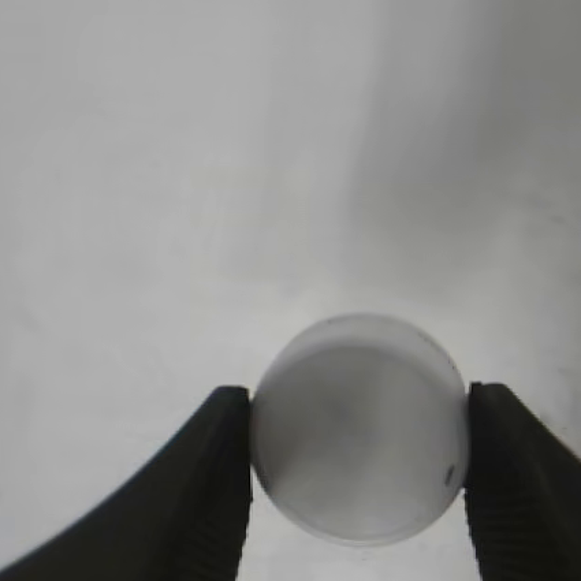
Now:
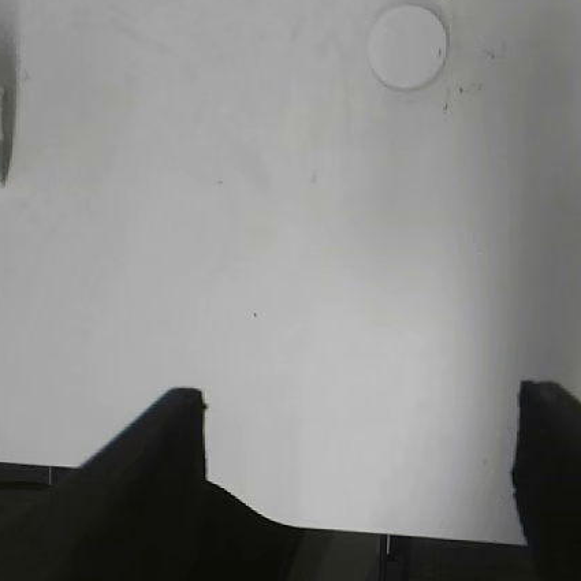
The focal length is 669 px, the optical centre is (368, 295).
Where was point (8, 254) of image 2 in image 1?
out of view
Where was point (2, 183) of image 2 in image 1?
out of view
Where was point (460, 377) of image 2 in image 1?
out of view
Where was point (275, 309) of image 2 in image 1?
out of view
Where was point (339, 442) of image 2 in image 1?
out of view
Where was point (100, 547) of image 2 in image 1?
on the gripper
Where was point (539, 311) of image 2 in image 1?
out of view
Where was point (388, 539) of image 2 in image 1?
out of view
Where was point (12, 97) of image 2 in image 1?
out of view
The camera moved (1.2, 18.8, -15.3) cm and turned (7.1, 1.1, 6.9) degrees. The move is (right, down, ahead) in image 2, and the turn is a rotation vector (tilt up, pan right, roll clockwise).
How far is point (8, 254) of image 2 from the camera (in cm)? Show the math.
Match in image 1: out of view, so can't triangulate
Estimated depth ≈ 37.5 cm
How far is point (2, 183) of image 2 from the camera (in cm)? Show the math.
Match in image 1: out of view, so can't triangulate
Estimated depth ≈ 37.2 cm
